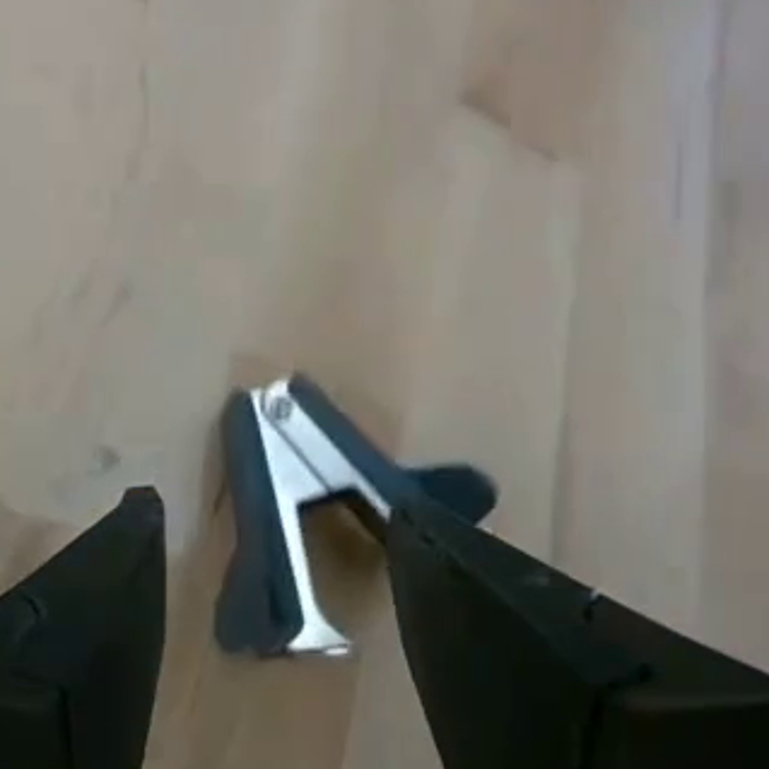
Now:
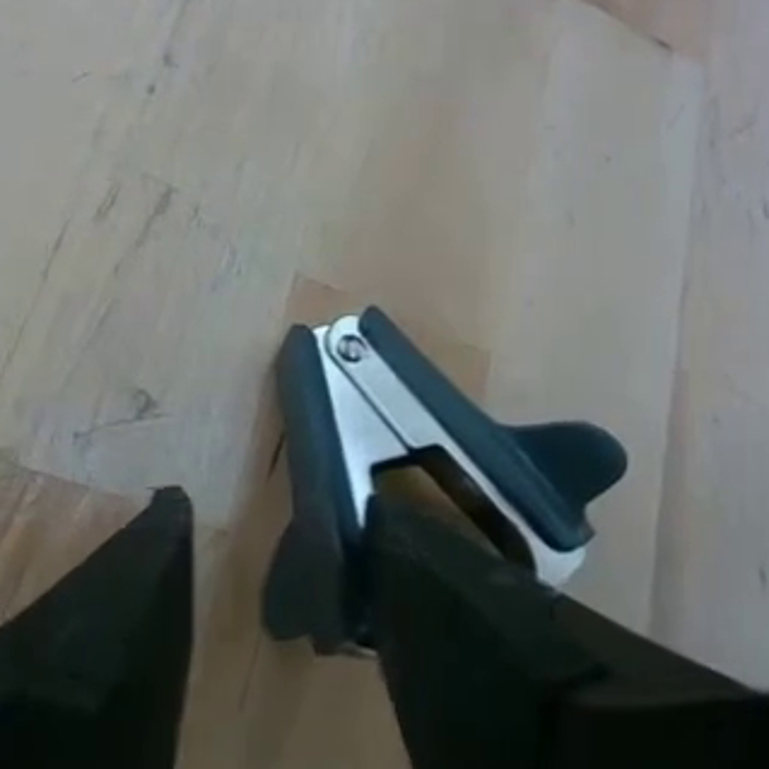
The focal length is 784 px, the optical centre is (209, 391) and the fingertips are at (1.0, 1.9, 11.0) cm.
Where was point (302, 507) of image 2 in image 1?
[244, 539]
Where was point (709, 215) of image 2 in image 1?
[589, 294]
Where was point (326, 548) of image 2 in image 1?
[263, 573]
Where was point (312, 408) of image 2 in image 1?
[249, 457]
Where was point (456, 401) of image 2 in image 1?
[367, 449]
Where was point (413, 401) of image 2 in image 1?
[332, 449]
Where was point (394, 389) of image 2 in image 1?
[316, 440]
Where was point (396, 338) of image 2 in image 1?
[318, 397]
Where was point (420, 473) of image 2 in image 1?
[341, 509]
